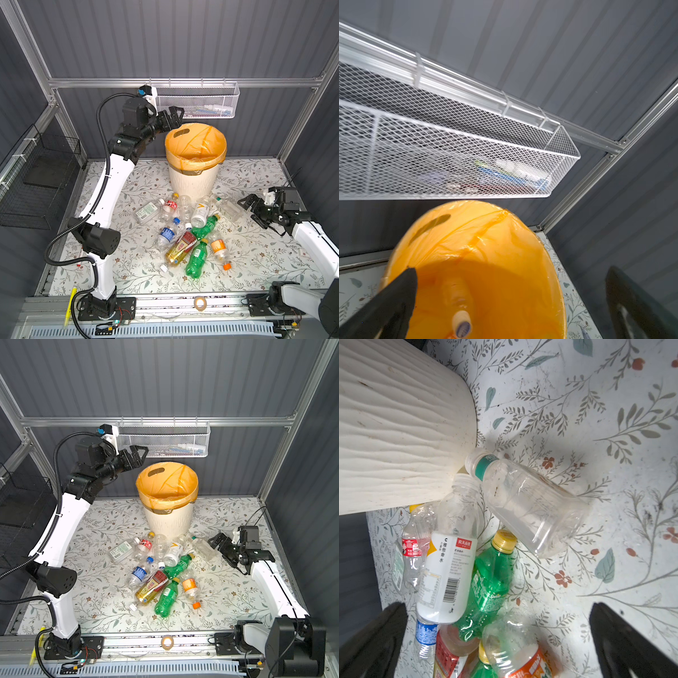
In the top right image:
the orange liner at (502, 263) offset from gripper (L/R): Left by 0.5 in
